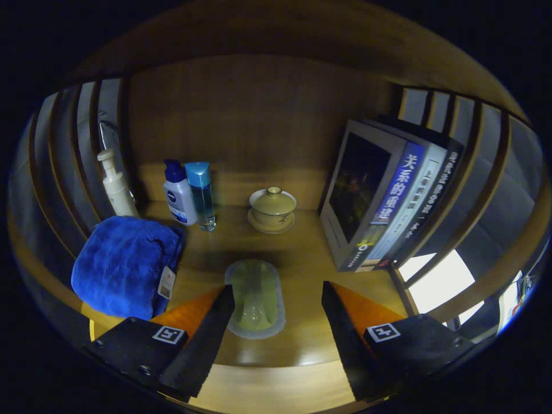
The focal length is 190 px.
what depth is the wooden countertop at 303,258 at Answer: The wooden countertop at 303,258 sits about 31.8 centimeters away.
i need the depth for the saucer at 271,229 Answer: 35.0 centimeters.
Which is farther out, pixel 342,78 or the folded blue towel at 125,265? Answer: Pixel 342,78.
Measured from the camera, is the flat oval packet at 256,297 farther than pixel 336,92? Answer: no
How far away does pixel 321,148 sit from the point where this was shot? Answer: 35.3 centimeters or so.
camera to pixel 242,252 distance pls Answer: Pixel 242,252 sits about 31.6 centimeters away.
